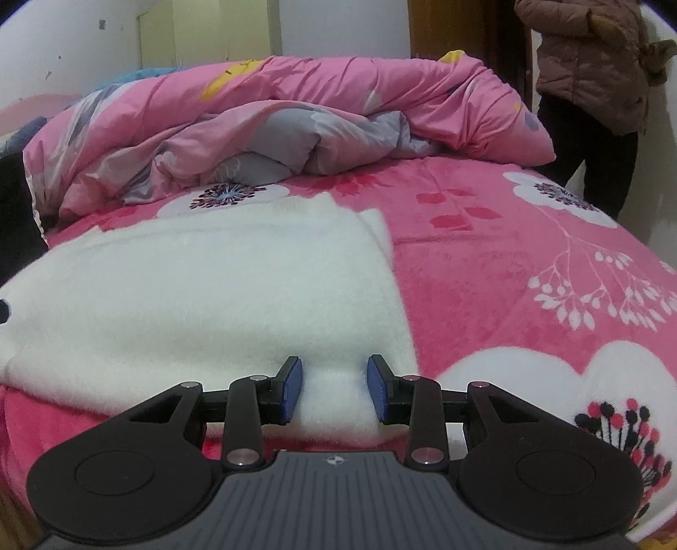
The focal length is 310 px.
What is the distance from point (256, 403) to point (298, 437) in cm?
5.1

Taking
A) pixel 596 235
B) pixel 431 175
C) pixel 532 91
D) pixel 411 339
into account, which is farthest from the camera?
pixel 532 91

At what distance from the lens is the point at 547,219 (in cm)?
34.6

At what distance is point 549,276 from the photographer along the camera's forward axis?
233mm

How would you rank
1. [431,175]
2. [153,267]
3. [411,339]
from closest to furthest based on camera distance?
1. [411,339]
2. [153,267]
3. [431,175]

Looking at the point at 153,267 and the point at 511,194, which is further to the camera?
the point at 511,194

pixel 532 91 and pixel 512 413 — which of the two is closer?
pixel 512 413

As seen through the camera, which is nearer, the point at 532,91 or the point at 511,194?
the point at 511,194

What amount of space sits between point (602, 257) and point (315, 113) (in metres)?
0.447

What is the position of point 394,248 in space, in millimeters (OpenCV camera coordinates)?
(54, -40, 288)

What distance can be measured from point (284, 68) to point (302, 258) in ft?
1.798

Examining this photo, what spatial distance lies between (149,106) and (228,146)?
21.7 centimetres

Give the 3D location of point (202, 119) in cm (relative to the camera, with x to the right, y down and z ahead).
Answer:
(-27.0, -34.6, 52.8)

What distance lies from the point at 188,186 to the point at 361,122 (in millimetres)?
357

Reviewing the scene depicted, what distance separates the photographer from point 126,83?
18.66 inches

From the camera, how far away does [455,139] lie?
59.6 centimetres

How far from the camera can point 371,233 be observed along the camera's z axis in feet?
0.785

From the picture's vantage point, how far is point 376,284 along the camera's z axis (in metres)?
0.172

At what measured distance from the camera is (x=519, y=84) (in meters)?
1.538

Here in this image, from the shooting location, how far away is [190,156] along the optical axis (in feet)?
1.649

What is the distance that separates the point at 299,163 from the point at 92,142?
450 millimetres

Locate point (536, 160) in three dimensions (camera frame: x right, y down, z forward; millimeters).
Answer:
(464, -305, 582)

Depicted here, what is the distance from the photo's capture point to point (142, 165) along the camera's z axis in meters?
0.523
